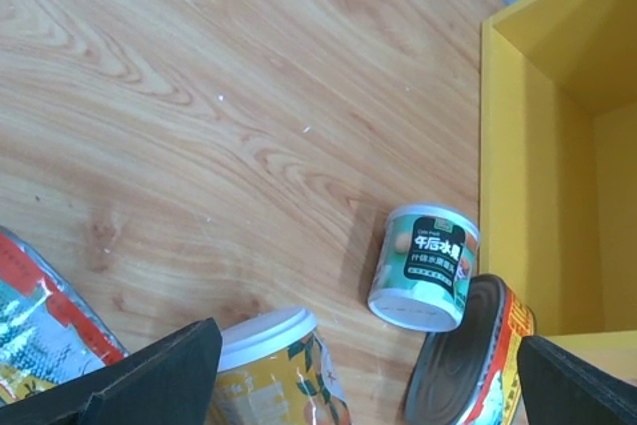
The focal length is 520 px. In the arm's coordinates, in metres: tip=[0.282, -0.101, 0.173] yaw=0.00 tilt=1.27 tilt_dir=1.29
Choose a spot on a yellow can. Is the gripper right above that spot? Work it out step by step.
Yellow can: pixel (279, 399)
Going straight down, the gripper lands at: (151, 374)
Error right in the picture ~ 0.039 m
Error up in the picture ~ -0.011 m
Picture right, in the arm's axes = (cos(yaw), sin(yaw)) = (cos(0.00), sin(0.00)) = (1.000, 0.000)
Picture up, in the arm's axes = (-sin(yaw), cos(yaw)) = (0.000, 1.000)
Move = error right * picture right + error up * picture up = 0.039 * (1.000, 0.000) + (-0.011) * (0.000, 1.000) = (0.039, -0.011) m
Goal = tip + move = (0.282, -0.101) + (0.039, -0.011) = (0.321, -0.112) m
Distance to move = sqrt(0.039**2 + (-0.011)**2) = 0.041 m
Lined up (within 0.02 m)? 0.041 >= 0.02, so no
